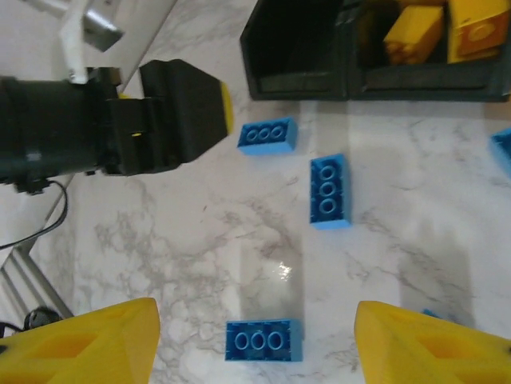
### Suppose this photo were printed on window glass so it reads correctly from indoors. Seen from outdoors, is the square blue lego at (263, 340) to the left or right of the small yellow brick at (413, 36)?
right

### If the wrist turned the camera toward the small yellow brick at (413, 36), would it be turning right or left?
right

### If pixels are streamed from the bottom row upward, does the small yellow brick at (413, 36) arrive before the square blue lego at (263, 340)?
no

